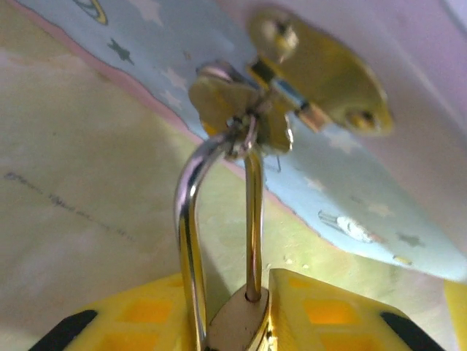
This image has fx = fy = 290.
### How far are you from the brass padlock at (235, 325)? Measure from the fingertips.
Roughly 22 millimetres

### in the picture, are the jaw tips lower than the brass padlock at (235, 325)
No

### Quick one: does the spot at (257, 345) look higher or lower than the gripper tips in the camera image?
Lower

